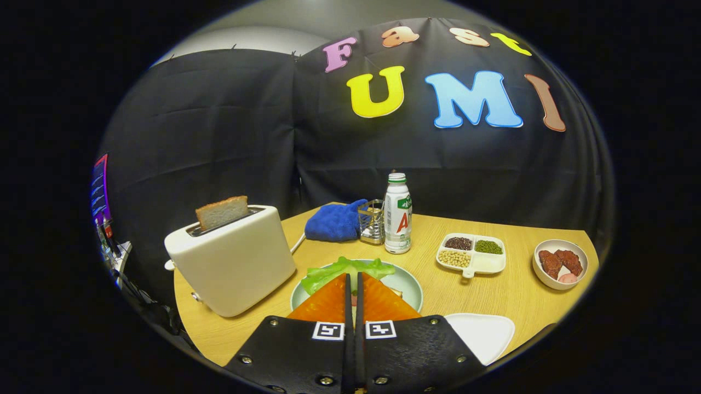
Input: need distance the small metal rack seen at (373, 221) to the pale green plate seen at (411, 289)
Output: Just about 25.3 centimeters.
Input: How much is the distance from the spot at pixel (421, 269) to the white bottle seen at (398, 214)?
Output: My estimate is 14.2 centimeters.
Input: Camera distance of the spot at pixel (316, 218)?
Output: Close to 52.8 centimeters.
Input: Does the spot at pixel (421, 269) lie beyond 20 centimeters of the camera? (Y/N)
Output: Y
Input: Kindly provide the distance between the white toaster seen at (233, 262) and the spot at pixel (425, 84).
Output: Around 86.8 centimeters.
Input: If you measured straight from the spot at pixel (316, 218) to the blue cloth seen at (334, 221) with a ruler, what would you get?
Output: Somewhere around 6.4 centimeters.
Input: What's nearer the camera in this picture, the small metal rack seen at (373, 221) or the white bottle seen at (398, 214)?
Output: I'd say the white bottle.
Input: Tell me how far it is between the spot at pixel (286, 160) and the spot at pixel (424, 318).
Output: ~114.3 centimeters
